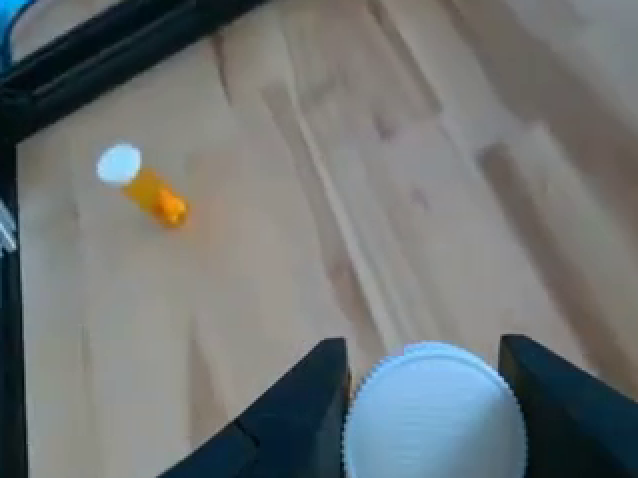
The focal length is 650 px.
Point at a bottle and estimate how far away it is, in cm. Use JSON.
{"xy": [123, 171], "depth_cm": 38.0}
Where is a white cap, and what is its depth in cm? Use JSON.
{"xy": [433, 431], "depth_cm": 8.8}
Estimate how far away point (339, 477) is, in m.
0.088
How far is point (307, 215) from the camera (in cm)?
39.4
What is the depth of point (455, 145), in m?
0.382
